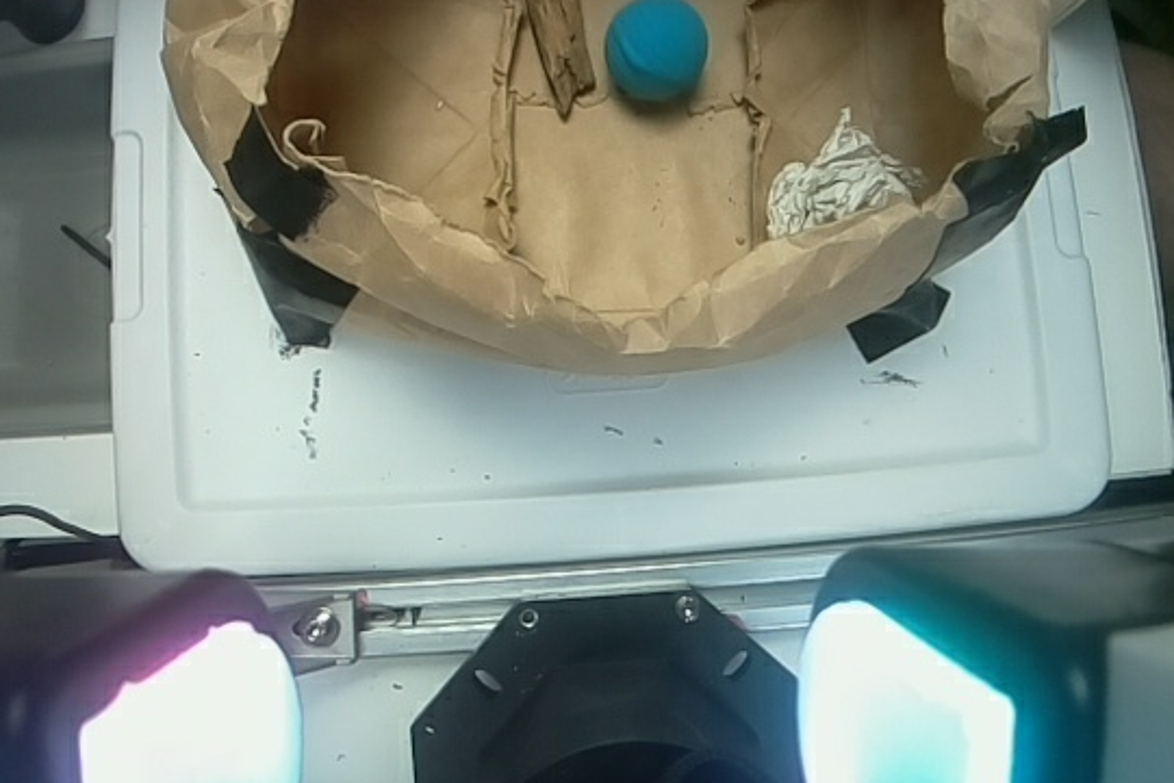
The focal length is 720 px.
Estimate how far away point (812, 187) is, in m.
0.29
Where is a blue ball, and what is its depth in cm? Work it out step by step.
Location: (658, 40)
Edges: (606, 47), (706, 47)
Size in the image = 706 - 606 = 100 px
True size ~ 3.9 cm
Distance from the camera = focal length * true size / size in the image = 720 * 3.9 / 100 = 28.1 cm
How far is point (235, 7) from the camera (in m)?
0.20
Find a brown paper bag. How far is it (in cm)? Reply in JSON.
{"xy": [346, 7], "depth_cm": 31.0}
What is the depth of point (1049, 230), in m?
0.30
